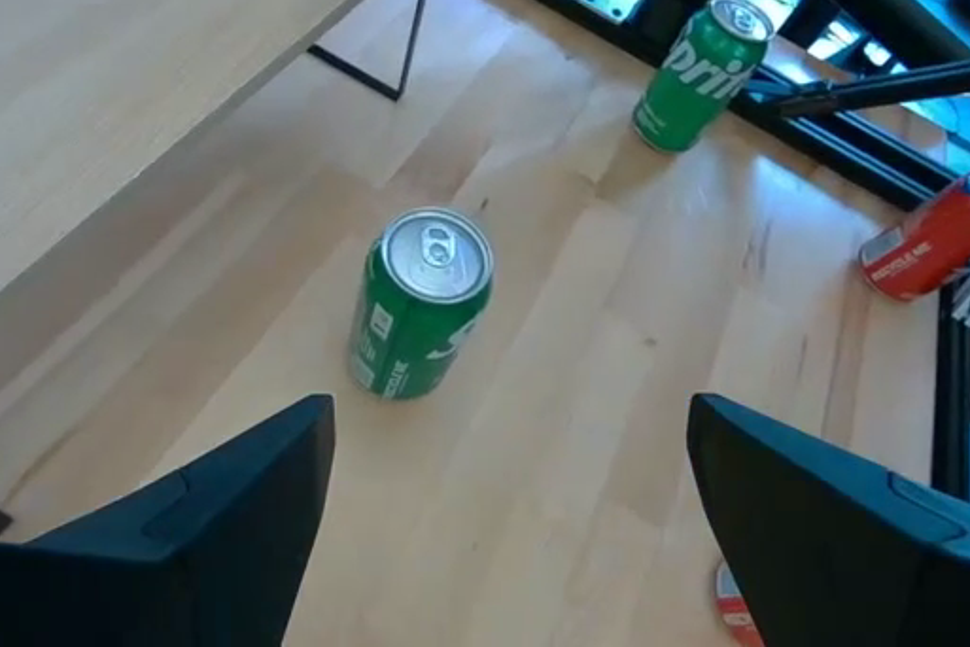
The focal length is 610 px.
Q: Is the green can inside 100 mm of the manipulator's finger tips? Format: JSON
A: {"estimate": false}
